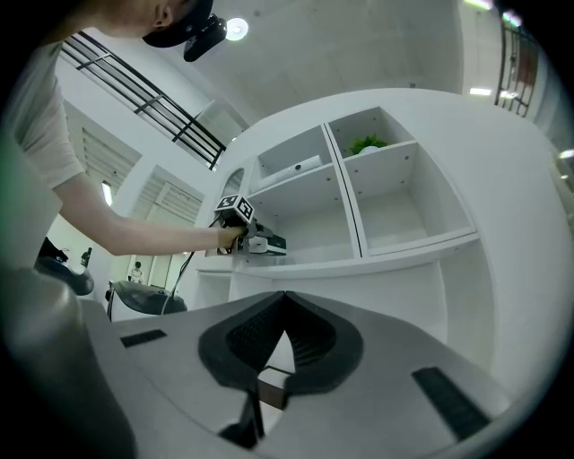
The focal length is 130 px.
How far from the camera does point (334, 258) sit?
52.2 cm

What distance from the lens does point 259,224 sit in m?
0.395

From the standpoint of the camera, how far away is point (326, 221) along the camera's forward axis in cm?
60.2

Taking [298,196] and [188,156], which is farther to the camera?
[188,156]

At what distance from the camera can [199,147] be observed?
2065 mm

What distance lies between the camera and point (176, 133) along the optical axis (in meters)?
1.704

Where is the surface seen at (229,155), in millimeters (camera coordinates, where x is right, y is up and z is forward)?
(-933, 1132, 1910)

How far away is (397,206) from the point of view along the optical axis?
460 millimetres

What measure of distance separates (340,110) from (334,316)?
1.476 metres

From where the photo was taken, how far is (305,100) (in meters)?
2.655

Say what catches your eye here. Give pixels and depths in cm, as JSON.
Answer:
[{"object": "pack", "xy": [270, 244], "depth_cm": 44.8}]

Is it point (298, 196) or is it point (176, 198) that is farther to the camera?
point (176, 198)

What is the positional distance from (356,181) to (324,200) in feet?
0.521

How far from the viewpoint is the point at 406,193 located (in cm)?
45.2

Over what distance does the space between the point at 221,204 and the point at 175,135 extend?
2.734 m

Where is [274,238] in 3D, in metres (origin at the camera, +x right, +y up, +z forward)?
(-0.046, -0.040, 0.474)

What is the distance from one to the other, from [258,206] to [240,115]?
3.531 metres
